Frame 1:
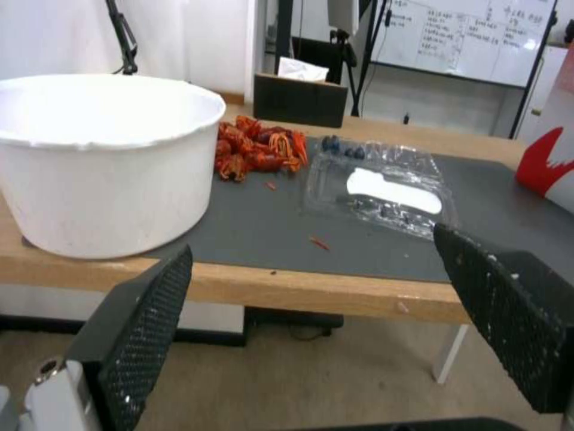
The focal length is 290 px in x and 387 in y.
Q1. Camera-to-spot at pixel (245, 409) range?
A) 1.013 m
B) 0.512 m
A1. A

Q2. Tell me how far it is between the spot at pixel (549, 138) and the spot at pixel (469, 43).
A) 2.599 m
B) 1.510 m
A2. A

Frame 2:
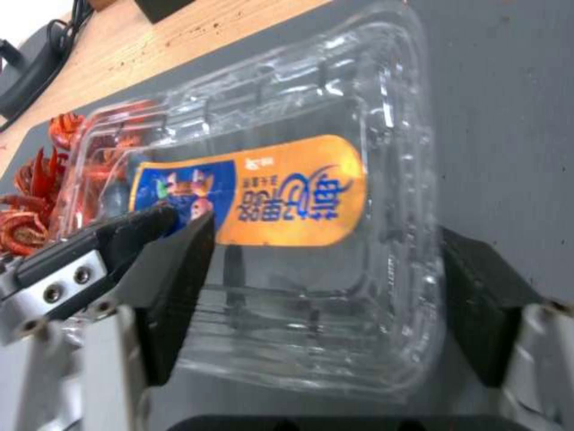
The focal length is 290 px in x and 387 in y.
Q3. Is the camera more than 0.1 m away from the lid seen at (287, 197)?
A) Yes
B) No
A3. A

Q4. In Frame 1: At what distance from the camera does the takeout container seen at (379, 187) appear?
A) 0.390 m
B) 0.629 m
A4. A

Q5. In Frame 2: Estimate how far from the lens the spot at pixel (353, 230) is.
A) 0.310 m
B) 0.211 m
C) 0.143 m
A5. C

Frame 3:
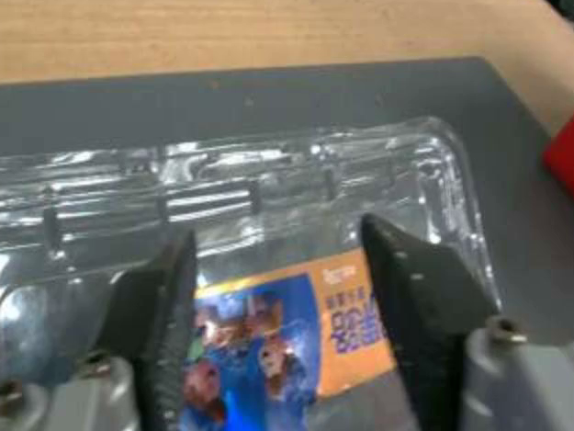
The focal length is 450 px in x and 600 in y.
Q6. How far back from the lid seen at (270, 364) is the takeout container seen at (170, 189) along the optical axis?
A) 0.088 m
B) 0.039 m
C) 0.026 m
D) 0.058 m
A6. B

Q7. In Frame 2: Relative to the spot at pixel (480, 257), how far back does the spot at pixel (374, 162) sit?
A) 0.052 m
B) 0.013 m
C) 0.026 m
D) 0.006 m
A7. A

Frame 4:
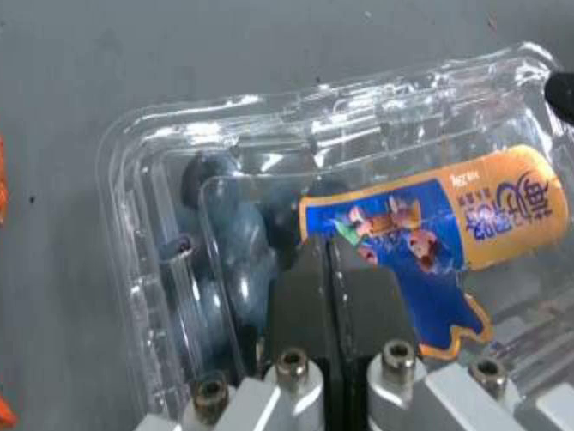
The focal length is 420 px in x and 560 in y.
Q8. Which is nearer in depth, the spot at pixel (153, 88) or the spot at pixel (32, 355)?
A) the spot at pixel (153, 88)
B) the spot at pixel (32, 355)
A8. B

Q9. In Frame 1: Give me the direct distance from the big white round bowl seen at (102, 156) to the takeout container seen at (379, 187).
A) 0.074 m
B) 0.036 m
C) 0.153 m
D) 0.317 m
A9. D

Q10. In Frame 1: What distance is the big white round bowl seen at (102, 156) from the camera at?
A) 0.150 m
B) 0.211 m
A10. B

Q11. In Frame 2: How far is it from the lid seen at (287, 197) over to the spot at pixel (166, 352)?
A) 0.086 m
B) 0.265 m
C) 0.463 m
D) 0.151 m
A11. A

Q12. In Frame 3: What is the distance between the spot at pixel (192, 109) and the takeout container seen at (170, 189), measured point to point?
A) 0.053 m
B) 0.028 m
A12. A

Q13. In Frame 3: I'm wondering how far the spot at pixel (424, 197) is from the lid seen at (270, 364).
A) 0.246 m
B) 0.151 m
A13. B

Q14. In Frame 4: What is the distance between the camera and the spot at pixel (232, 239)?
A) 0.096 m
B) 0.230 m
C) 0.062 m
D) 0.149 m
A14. D

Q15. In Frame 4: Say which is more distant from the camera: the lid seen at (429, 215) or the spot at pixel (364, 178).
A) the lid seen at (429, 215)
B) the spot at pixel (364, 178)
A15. B

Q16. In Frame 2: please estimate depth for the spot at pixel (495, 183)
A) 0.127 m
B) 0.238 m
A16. A

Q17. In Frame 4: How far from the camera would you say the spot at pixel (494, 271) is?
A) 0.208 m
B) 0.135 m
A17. A

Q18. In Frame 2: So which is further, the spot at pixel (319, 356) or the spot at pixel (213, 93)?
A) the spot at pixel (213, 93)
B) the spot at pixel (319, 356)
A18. A

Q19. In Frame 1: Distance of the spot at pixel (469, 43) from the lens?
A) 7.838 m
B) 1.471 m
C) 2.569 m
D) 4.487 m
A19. C

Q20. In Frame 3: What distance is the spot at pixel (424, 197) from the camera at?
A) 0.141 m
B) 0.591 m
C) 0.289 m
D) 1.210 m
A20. C

